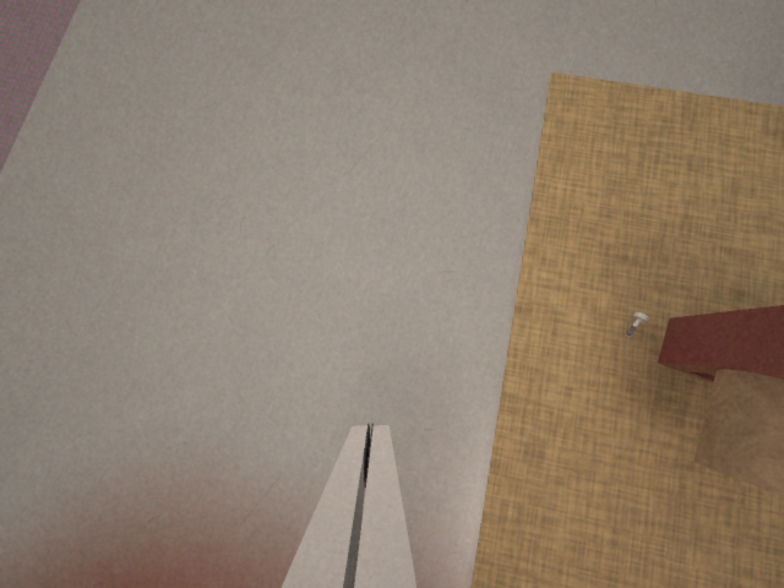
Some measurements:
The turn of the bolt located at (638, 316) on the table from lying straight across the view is 51 deg.
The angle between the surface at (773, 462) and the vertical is 67 deg.
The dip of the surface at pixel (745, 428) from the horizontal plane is 55 deg.
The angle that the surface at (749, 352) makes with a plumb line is 0 deg.
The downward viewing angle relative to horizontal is 81 deg.
